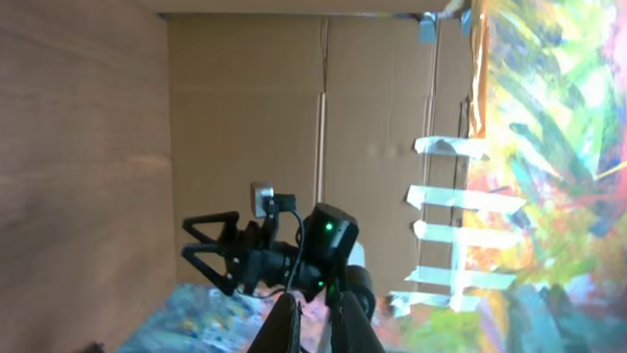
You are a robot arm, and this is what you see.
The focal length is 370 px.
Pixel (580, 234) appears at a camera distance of 116 centimeters.
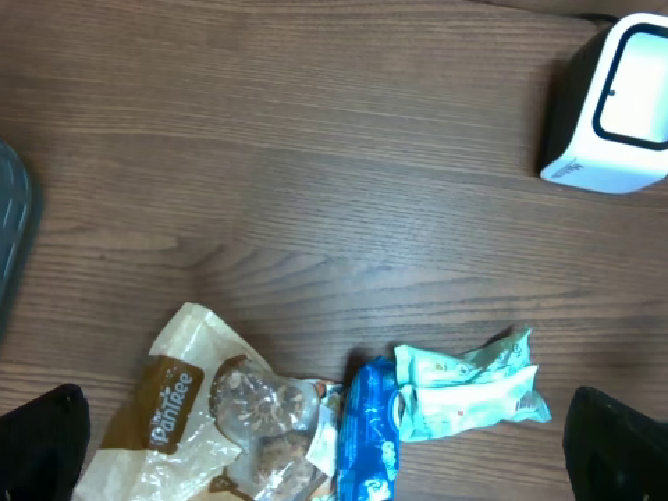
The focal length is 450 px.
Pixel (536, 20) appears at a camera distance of 43 centimeters.
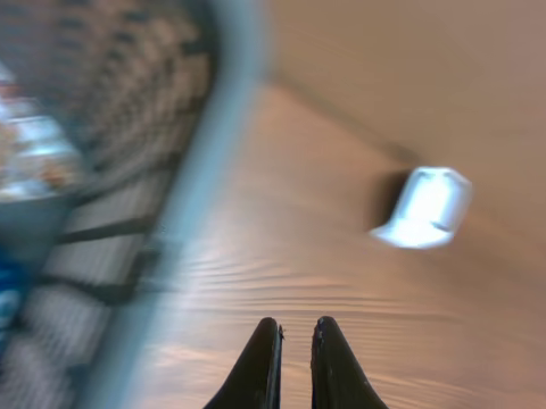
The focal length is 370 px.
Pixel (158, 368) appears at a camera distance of 41 centimeters.
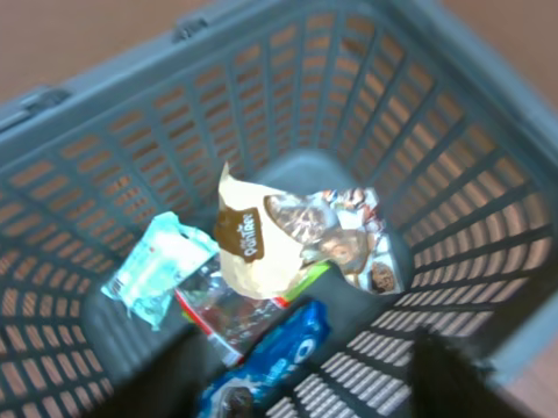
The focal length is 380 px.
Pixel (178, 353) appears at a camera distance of 8 centimeters.
